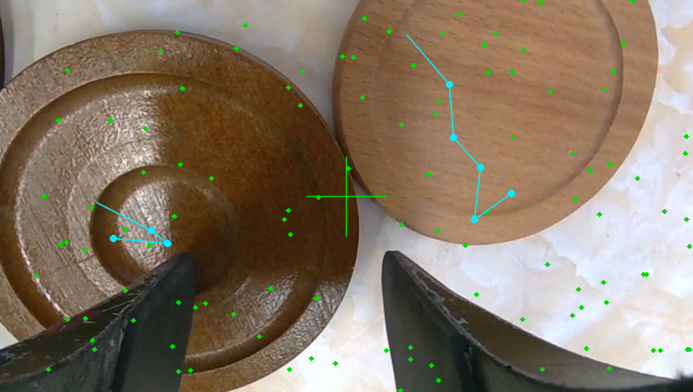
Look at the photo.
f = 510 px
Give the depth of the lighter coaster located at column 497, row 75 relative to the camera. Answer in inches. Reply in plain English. About 5.6 inches from the camera.
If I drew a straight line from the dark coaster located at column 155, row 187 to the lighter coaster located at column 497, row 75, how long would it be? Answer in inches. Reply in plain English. My estimate is 3.9 inches.
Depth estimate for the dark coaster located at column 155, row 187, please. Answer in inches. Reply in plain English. That's 5.4 inches.
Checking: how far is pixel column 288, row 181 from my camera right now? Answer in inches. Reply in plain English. About 5.5 inches from the camera.
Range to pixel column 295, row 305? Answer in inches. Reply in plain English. 6.0 inches, roughly.
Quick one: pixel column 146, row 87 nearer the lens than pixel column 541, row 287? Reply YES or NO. YES.
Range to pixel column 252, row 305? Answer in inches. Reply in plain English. Maybe 6.0 inches.
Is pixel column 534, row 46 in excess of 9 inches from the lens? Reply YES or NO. NO.
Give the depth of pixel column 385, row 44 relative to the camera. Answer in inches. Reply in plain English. Estimated at 5.3 inches.
